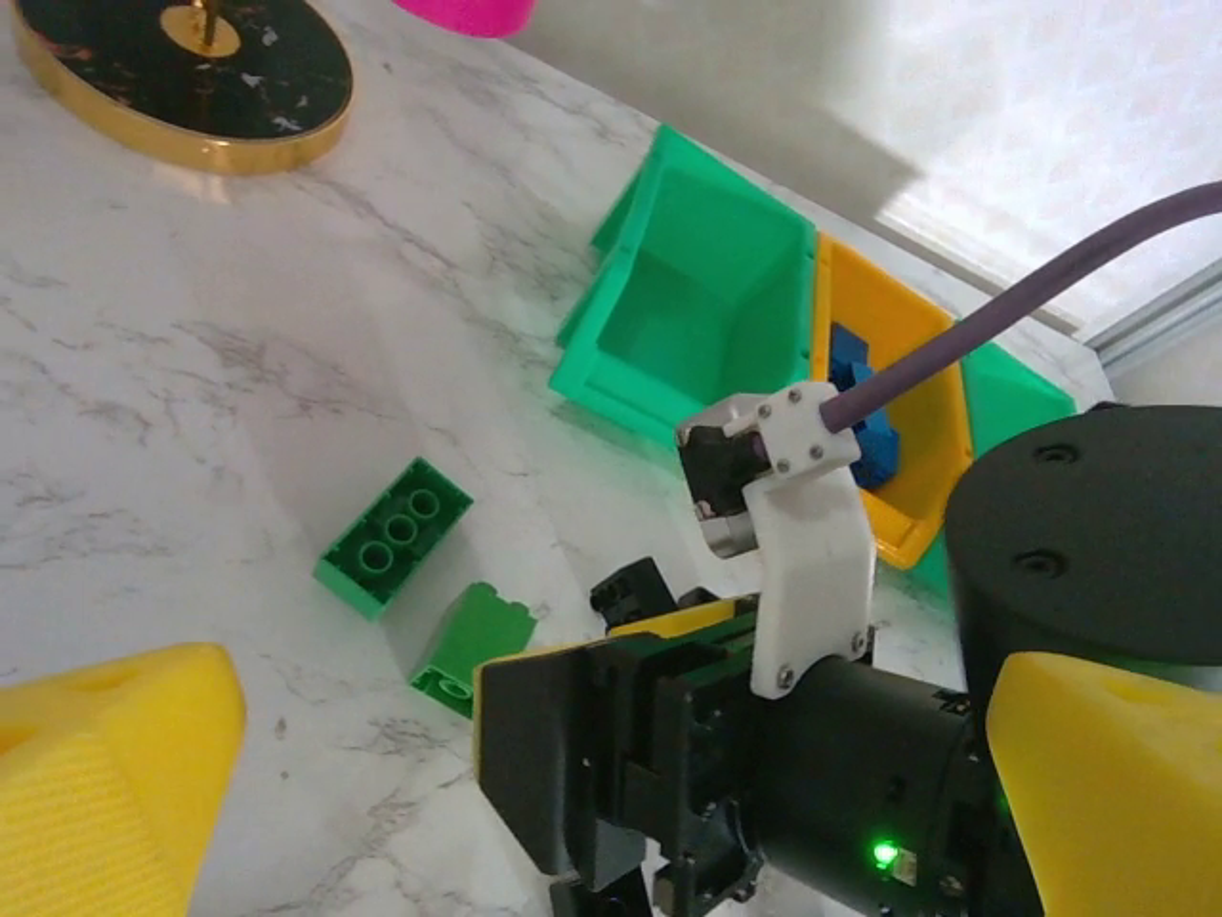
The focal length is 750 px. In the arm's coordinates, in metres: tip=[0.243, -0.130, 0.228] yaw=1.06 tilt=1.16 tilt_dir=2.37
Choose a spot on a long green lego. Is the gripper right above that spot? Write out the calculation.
Long green lego: pixel (396, 533)
Going straight down, the gripper lands at: (297, 839)
Error right in the picture ≈ 0.012 m
Error up in the picture ≈ 0.114 m
Picture right, in the arm's axes = (cos(yaw), sin(yaw)) = (cos(1.06), sin(1.06)) = (0.489, 0.872)
Picture up, in the arm's axes = (-sin(yaw), cos(yaw)) = (-0.872, 0.489)
Move = error right × picture right + error up × picture up = 0.012 × (0.489, 0.872) + 0.114 × (-0.872, 0.489) = (-0.094, 0.066) m
Target = tip + move = (0.243, -0.130) + (-0.094, 0.066) = (0.149, -0.064) m
Length of the move = √((-0.094)² + 0.066²) = 0.115 m
Lined up (within 0.02 m)? 0.115 ≥ 0.02, so no
